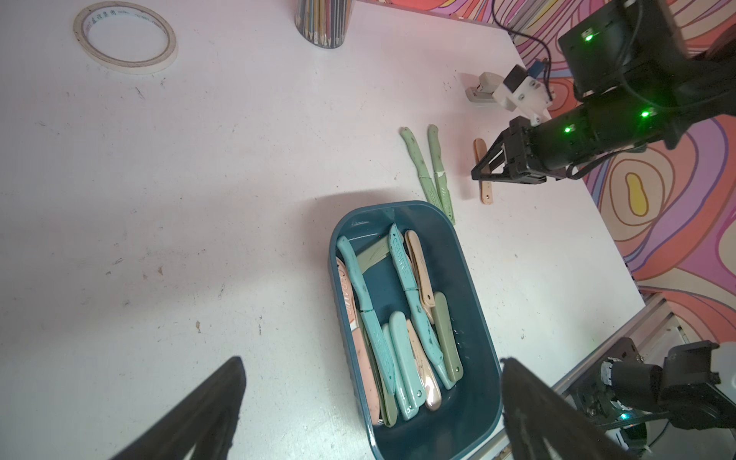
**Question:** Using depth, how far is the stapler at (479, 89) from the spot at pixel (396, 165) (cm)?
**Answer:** Best guess: 26.7 cm.

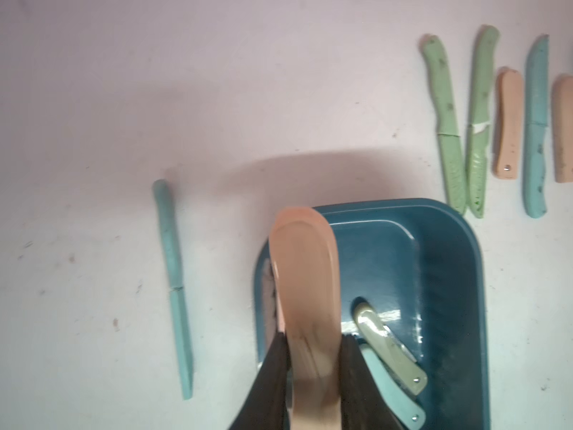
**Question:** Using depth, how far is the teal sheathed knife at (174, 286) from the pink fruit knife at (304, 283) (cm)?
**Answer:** Best guess: 17.7 cm.

